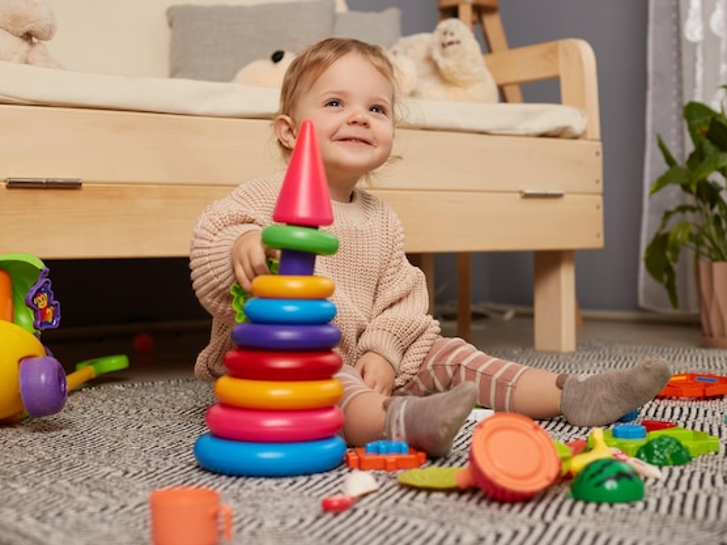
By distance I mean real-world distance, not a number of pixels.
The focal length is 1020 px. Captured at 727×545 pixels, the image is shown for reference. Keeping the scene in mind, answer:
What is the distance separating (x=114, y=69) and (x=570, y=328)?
1.14 m

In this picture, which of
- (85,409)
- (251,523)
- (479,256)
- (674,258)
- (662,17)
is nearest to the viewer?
(251,523)

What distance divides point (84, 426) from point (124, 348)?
1.03 metres

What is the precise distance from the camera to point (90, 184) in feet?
4.81

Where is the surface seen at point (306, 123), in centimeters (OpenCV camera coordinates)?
(-5, -13, 92)

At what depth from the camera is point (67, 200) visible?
4.75 ft

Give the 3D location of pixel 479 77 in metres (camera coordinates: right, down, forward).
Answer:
(0.23, -0.40, 2.07)

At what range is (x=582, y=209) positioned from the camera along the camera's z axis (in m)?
2.03

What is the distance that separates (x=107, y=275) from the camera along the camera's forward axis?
8.15 ft

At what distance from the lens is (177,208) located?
1541 mm

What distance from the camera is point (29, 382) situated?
1.13m

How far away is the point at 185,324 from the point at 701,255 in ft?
4.15

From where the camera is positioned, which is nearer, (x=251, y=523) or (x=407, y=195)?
(x=251, y=523)

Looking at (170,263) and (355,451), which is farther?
(170,263)

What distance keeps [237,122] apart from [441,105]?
0.41 metres

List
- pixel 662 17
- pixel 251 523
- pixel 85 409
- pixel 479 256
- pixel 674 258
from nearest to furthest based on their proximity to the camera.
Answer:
pixel 251 523
pixel 85 409
pixel 674 258
pixel 662 17
pixel 479 256

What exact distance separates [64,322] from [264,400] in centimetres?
168

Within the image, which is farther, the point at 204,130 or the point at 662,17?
the point at 662,17

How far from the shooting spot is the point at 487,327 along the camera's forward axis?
105 inches

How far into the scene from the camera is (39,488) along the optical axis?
2.89 feet

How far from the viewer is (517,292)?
306 cm

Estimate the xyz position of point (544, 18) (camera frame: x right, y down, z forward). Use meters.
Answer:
(0.52, -0.73, 2.92)

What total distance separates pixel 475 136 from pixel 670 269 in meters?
0.61
